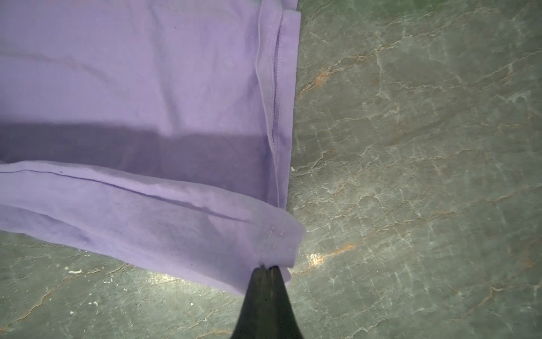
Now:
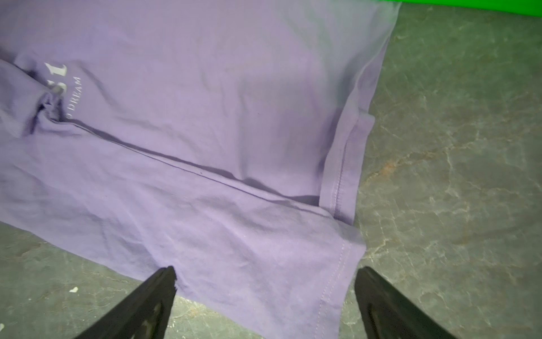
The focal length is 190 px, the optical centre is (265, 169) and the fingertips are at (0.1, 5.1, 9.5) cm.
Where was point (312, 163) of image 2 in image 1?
[243, 78]
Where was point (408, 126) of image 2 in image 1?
[337, 30]
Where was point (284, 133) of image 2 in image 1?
[208, 47]
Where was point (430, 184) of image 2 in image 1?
[362, 89]
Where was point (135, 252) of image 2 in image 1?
[55, 222]
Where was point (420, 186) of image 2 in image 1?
[353, 92]
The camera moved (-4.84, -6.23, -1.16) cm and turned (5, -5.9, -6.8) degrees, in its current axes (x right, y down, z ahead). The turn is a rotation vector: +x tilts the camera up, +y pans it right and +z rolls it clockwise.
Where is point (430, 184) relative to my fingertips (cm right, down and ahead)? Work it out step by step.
Same point in image 1: (362, 89)
Lens distortion: small, but non-square pixels can throw off triangulation
Depth ≈ 20.3 cm
Right of the camera = (x - centre x) × depth / focal length = (430 - 265) × 20.3 / 190 = 17.6 cm
Down from the camera = (y - centre y) × depth / focal length = (184 - 169) × 20.3 / 190 = 1.6 cm
From the fingertips = (right, down, depth) - fingertips = (17.6, 1.6, 20.3) - (0.1, 5.1, 9.5) = (17.5, -3.5, 10.8) cm
Is that point where the fingertips would close? no
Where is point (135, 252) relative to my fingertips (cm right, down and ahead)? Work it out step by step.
Same point in image 1: (55, 222)
Lens distortion: small
Corrected for the turn = (55, 222) rotated by (-5, 5.9, 6.8) degrees = (85, 212)
Disparity in x = 85 - 135 = -50 px
Pixels from centre = 85 - 265 = -180 px
Depth = (focal length × move right - pixels from centre × move ahead) / disparity = (190 × (-4.84) - (-180) × (-1.16)) / (-50) = (-919.6 - 208.8) / (-50) = -1128.4 / (-50) = 22.6 cm
Right of the camera ≈ -15.4 cm
Down from the camera ≈ 9.3 cm
From the fingertips = (right, down, depth) - fingertips = (-15.4, 9.3, 22.6) - (0.1, 5.1, 9.5) = (-15.5, 4.2, 13.1) cm
Is that point where the fingertips would close? no
